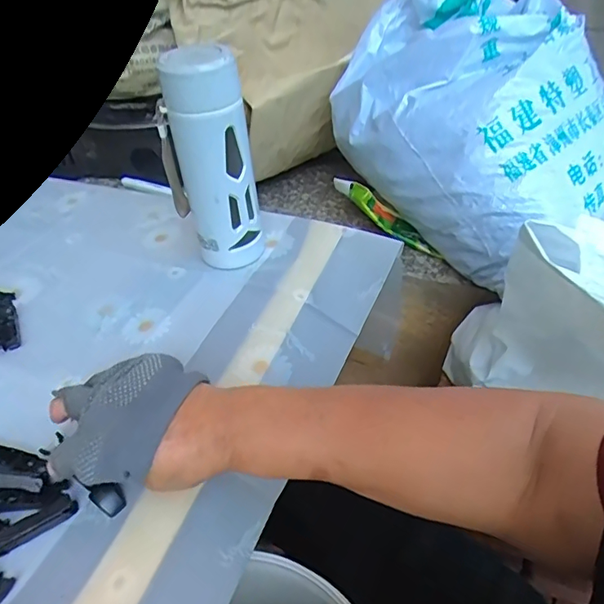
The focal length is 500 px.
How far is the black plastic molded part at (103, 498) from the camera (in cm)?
36.1
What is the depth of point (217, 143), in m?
0.471
